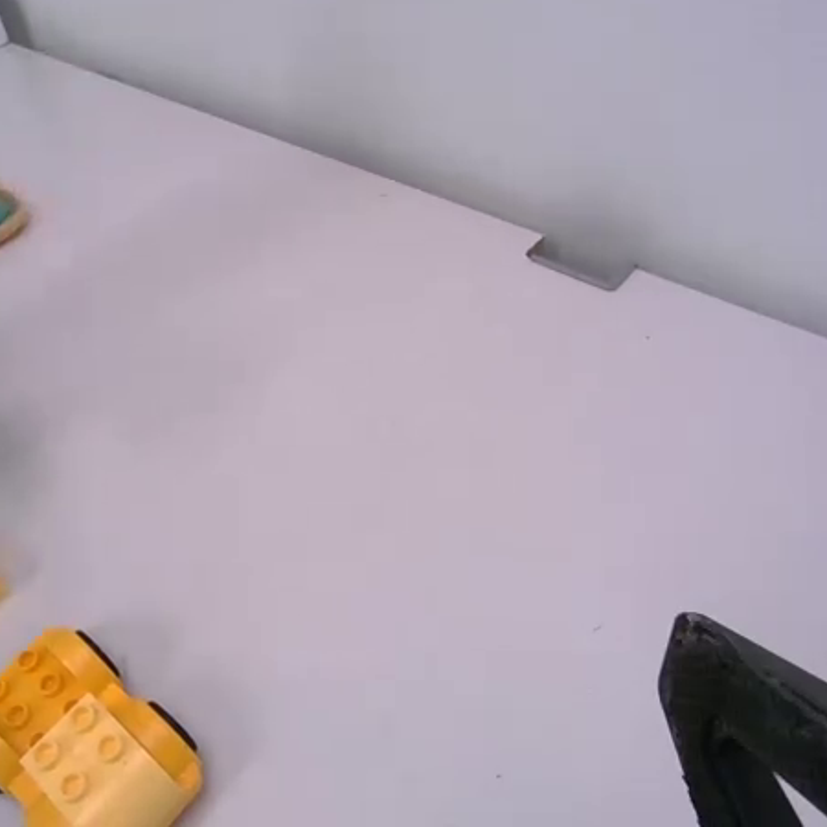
To line the yellow car @ column 59, row 739 up with the gripper, the robot's other arm would have to move it in this image to the right.
Best lateral move for the gripper to clear the dark wheel @ column 157, row 708: right.
